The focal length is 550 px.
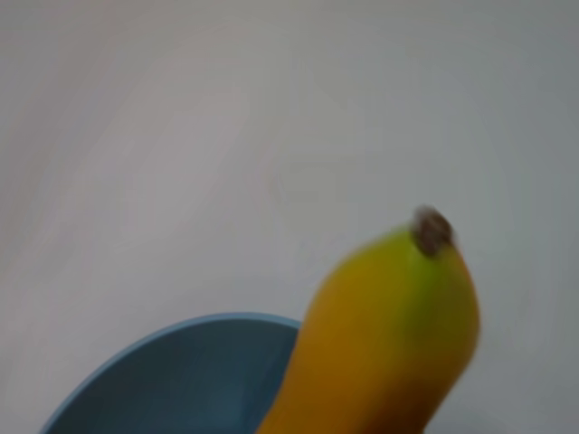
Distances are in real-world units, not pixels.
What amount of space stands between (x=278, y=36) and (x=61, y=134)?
0.19 meters

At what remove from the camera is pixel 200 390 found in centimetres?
25.7

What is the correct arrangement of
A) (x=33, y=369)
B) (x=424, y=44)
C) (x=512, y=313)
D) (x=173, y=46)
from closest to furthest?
(x=512, y=313) < (x=33, y=369) < (x=424, y=44) < (x=173, y=46)

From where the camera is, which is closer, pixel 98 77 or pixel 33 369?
pixel 33 369

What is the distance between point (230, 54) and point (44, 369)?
274 millimetres

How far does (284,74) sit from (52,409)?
270 millimetres

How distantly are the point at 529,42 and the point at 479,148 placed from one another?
9.7 cm

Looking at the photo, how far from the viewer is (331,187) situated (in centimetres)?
33.1

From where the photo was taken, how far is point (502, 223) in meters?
0.28

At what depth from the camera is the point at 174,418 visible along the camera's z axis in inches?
10.00

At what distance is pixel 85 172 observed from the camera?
0.41 meters

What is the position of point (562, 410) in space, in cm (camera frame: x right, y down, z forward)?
(10.8, 7.8, 22.3)

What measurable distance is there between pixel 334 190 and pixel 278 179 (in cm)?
4.0

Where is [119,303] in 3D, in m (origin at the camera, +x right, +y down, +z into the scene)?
(-0.102, 0.049, 0.320)

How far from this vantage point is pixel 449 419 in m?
0.23

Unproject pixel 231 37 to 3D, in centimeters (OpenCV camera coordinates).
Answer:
(-5.4, -15.3, 46.4)

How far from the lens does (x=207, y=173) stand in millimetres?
369

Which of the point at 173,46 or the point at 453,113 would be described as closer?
the point at 453,113

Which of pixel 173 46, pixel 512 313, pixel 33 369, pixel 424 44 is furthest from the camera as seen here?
pixel 173 46

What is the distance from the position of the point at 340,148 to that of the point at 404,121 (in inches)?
1.73

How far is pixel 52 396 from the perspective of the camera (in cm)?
29.3

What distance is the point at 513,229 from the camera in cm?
28.1

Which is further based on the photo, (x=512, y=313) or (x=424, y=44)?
(x=424, y=44)
